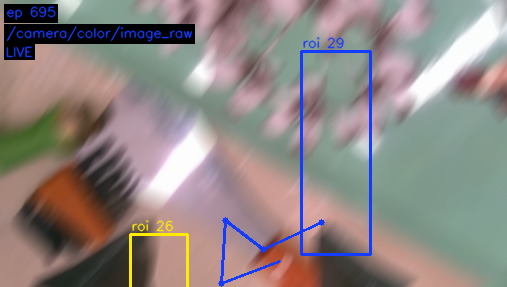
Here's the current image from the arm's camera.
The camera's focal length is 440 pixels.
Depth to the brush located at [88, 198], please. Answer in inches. 10.2
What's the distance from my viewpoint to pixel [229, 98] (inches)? 9.7
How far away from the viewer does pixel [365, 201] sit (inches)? 10.0
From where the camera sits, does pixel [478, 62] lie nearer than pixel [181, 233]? yes
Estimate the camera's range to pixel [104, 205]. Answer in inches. 10.4
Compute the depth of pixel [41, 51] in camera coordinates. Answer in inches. 9.6
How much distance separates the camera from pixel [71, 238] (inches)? 10.5
